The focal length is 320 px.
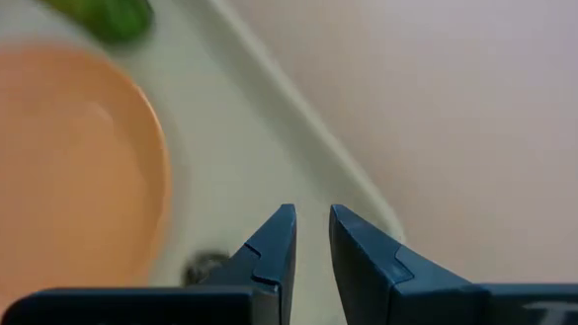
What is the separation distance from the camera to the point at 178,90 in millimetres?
313

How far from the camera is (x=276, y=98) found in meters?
0.310

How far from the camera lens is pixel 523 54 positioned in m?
0.310

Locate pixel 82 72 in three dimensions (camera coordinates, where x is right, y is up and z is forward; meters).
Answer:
(-0.198, 0.086, 0.306)

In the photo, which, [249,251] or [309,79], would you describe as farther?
[309,79]

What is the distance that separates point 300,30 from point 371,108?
0.107 meters

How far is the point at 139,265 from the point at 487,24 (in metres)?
0.402

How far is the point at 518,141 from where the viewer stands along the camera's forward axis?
0.976 feet

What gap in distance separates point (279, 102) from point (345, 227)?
9.32 inches

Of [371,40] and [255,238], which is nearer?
[255,238]

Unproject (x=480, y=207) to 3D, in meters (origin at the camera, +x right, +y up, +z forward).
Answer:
(0.175, -0.042, 0.290)

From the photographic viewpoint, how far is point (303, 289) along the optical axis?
0.285 metres

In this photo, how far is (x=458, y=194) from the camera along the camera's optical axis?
0.293 metres

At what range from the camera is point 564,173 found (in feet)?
0.955

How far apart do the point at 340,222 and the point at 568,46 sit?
0.361 meters

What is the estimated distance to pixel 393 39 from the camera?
319 mm

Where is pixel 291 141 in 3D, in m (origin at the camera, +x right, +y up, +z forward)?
(0.003, 0.020, 0.305)

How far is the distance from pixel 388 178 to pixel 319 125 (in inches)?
3.21

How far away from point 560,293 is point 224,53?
323mm

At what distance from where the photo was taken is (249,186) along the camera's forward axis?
29.8 centimetres

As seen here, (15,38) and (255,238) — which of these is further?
(15,38)
